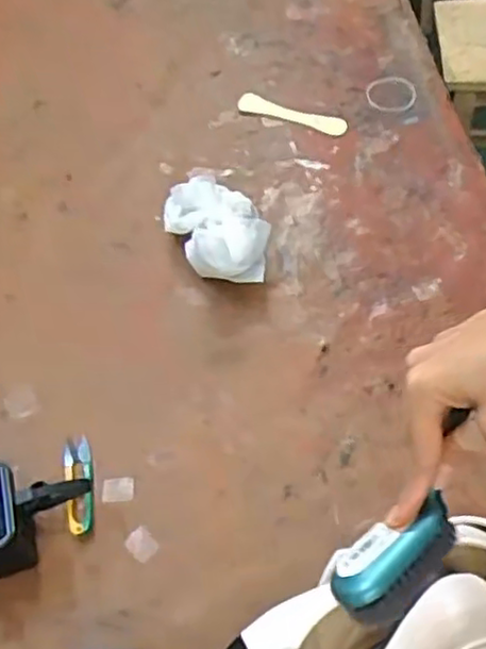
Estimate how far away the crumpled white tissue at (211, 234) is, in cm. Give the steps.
Edge pixels: (212, 177), (213, 279)
Physical size ≈ 10.8 cm
Apparent size = √((213 − 212)² + (279 − 177)²) = 102 px
Focal length ≈ 720 px
Distance = focal length × physical size / apparent size = 720 × 10.8 / 102 = 76.2 cm
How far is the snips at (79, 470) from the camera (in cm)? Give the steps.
Edge pixels: (76, 439), (82, 537)
Physical size ≈ 8.9 cm
Apparent size = √((82 − 76)² + (537 − 439)²) = 98 px
Distance = focal length × physical size / apparent size = 720 × 8.9 / 98 = 65.4 cm
